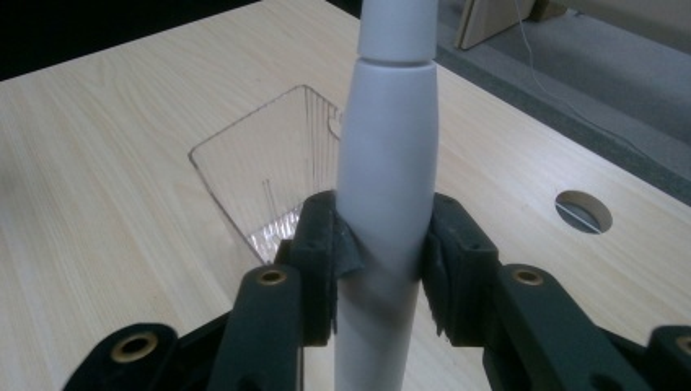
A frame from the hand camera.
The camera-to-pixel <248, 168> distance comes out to 25.2 centimetres.
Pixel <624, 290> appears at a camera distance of 27.8 centimetres.
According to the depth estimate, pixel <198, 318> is 25.5 centimetres from the camera.
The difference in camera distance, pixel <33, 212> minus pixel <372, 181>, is 22.9 centimetres.
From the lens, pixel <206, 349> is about 6.4 centimetres away.
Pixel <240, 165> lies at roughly 24.5 centimetres from the camera.
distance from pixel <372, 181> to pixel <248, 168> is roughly 18.8 centimetres
